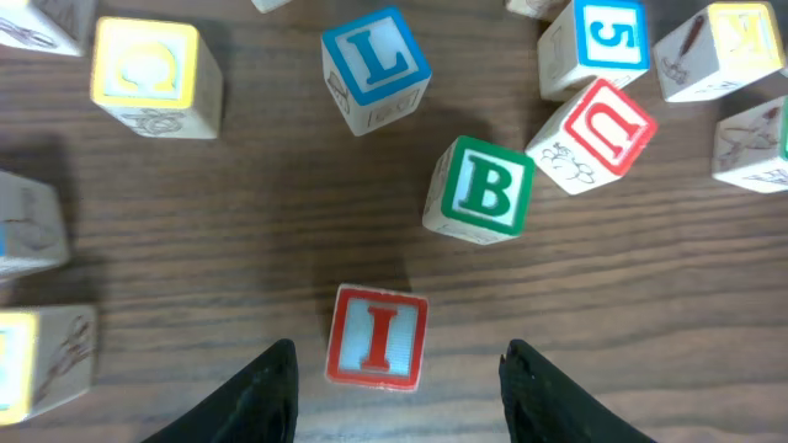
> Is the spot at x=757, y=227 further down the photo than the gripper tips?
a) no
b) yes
a
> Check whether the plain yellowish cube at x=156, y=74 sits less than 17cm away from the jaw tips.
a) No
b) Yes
b
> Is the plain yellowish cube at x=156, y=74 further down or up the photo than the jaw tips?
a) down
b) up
b
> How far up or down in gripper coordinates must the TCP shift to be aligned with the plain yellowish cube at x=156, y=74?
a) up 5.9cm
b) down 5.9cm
a
